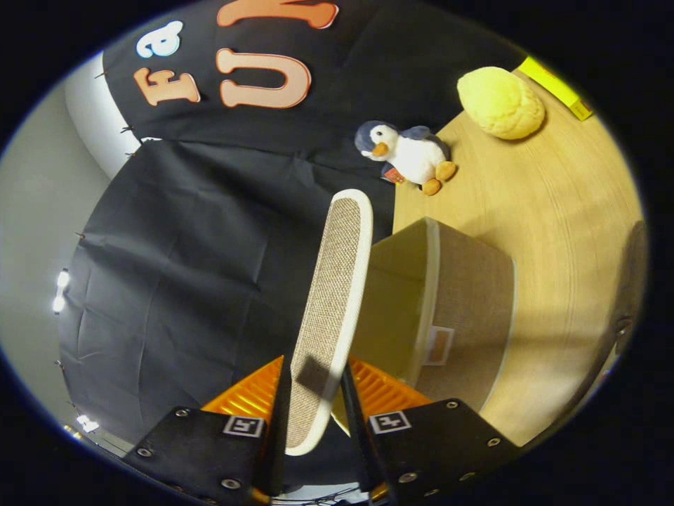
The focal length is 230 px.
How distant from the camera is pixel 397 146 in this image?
0.42 meters

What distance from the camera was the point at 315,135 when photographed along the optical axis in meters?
0.74

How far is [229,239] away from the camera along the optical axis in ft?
2.53

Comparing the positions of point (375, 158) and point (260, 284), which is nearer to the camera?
point (375, 158)

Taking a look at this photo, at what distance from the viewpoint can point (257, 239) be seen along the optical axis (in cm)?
79.8

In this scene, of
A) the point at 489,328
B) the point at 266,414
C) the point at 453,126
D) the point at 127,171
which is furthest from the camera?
the point at 127,171

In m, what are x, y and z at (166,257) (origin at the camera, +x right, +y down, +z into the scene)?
(-0.627, 0.012, 0.683)

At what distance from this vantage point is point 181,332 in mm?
626

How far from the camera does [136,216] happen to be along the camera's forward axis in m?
0.68

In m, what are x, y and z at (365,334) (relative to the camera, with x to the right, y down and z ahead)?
(0.047, 0.144, 0.337)

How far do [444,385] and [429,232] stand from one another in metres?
0.16

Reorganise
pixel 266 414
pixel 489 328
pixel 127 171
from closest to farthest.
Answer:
pixel 266 414 < pixel 489 328 < pixel 127 171

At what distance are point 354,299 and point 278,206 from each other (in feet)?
2.65

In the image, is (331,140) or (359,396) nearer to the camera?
(359,396)

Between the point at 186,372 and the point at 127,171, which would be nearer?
the point at 186,372

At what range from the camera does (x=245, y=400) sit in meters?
0.08

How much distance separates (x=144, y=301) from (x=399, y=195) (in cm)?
96.7

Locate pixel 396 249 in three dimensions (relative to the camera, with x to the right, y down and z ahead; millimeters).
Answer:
(77, -6, 292)

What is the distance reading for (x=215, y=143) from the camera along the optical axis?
78.9 cm

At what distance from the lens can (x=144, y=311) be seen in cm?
60.0

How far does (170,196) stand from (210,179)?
196 mm

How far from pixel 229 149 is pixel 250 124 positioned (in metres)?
0.18

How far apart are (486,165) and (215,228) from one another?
85.1 cm
